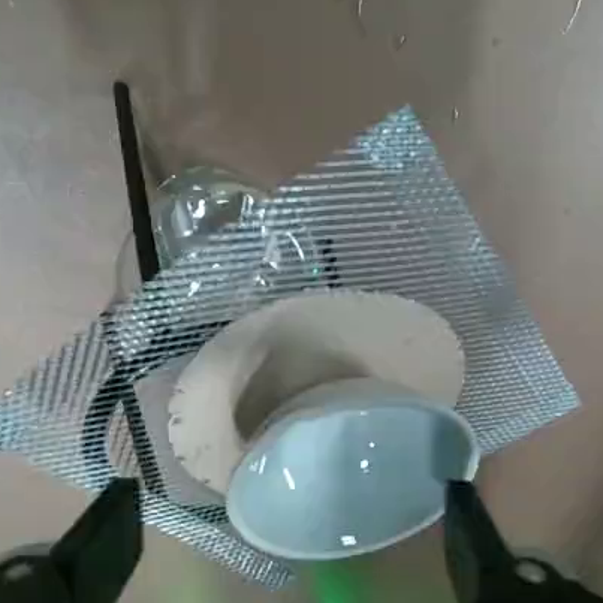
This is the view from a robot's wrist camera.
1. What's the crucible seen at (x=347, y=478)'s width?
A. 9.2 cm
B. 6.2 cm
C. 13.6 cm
B
